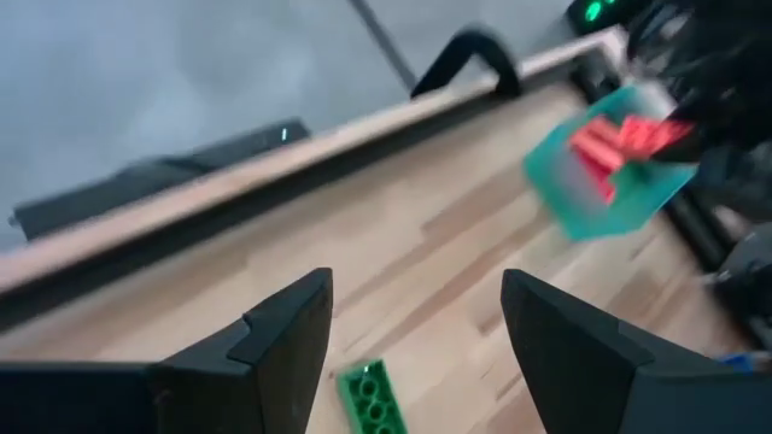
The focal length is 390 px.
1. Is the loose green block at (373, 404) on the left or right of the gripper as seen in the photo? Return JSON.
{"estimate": "left"}
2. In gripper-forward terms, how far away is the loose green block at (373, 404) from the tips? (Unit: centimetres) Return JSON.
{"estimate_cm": 11.4}
